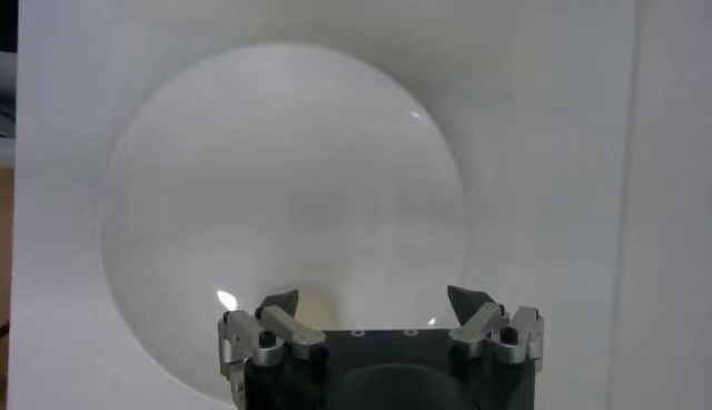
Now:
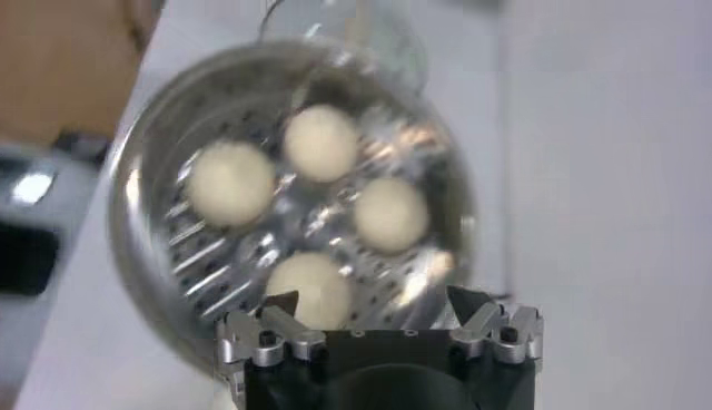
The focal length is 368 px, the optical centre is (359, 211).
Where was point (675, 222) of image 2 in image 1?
out of view
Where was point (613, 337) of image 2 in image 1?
out of view
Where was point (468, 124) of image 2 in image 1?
out of view
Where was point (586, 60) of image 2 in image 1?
out of view
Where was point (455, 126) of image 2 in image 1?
out of view
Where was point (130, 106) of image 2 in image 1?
out of view
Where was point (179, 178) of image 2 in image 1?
out of view
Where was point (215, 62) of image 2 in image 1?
out of view
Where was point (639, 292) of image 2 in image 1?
out of view
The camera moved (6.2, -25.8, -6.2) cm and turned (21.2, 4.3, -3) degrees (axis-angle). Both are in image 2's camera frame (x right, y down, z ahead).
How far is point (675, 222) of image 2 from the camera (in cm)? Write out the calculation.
Same point in image 1: out of view, so can't triangulate
Estimated depth ≈ 68.5 cm
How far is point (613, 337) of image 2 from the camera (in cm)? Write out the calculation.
Same point in image 1: out of view, so can't triangulate
Estimated depth ≈ 57.3 cm
